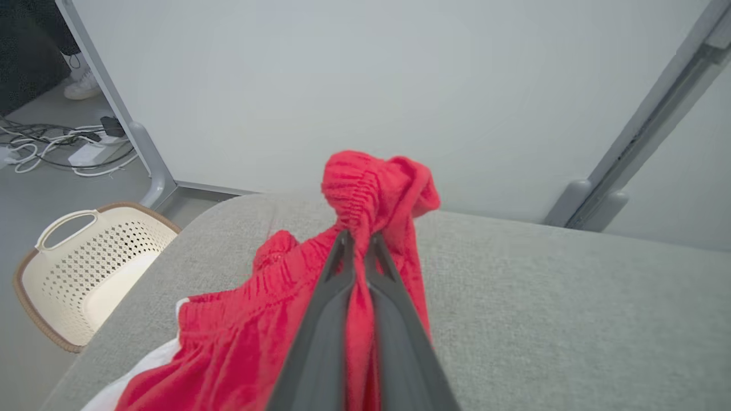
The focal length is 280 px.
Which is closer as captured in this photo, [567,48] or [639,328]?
[639,328]

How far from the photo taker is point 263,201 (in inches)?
12.12

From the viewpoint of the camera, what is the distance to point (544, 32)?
383 millimetres

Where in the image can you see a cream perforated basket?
(86, 268)

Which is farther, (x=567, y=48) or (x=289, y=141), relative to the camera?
(x=289, y=141)

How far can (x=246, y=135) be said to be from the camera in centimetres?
60.4

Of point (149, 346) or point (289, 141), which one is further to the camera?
point (289, 141)

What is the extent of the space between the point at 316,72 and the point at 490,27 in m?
0.281

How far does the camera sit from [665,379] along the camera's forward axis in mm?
169

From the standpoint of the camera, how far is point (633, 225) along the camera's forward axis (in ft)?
1.868

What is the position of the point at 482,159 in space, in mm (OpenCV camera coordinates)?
(230, -114, 545)

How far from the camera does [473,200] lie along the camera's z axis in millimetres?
621

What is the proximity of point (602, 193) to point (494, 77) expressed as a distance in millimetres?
327

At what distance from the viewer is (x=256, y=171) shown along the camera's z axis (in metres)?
0.677

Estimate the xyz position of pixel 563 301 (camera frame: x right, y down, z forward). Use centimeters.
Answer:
(15.3, 6.5, 21.1)

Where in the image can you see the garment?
(377,182)

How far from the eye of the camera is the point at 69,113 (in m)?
1.127

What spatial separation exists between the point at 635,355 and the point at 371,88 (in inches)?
18.72

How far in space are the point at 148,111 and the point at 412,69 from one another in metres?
0.579
